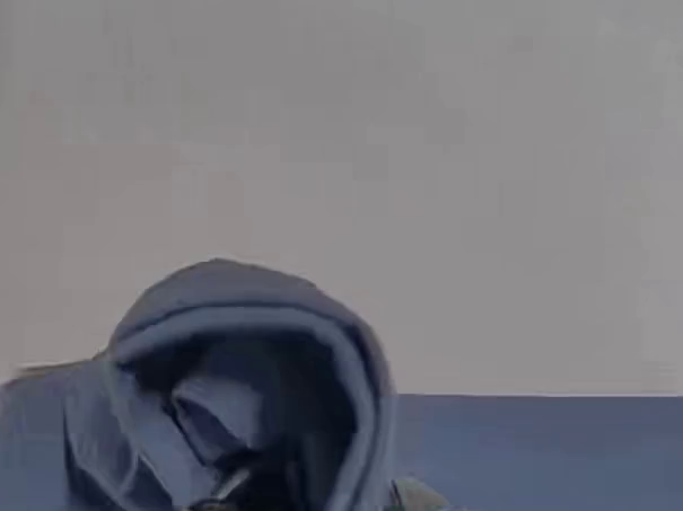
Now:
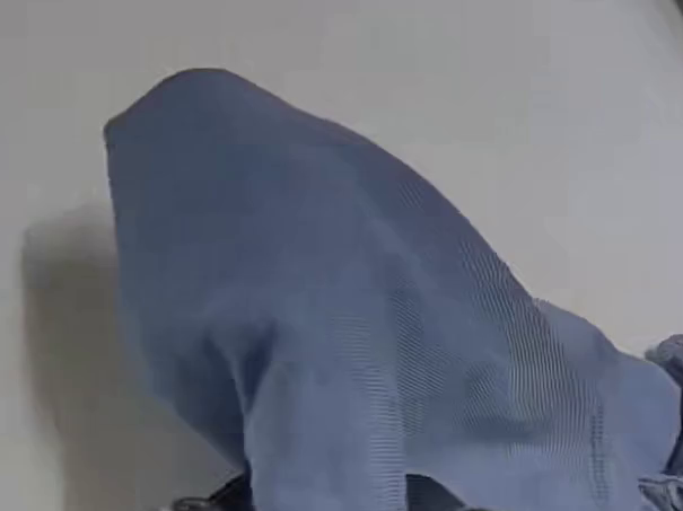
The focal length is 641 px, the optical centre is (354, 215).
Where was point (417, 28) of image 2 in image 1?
[392, 100]
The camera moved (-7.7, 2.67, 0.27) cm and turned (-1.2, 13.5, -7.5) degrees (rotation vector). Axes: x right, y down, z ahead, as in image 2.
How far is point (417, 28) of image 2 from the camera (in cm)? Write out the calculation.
Match in image 1: (392, 100)
Lens distortion: small
With the camera's turn undone = (392, 100) rotated by (1.2, -13.5, 7.5) degrees = (256, 81)
Disparity in x = 256 − 417 = -161 px
Pixels from centre = 256 − 354 = -98 px
Depth = (focal length × move right − pixels from centre × move ahead) / disparity = (641 × (-7.7) − (-98) × 0.27) / (-161) = (-4935.7 − (-26.46)) / (-161) = -4909.24 / (-161) = 30.5 cm
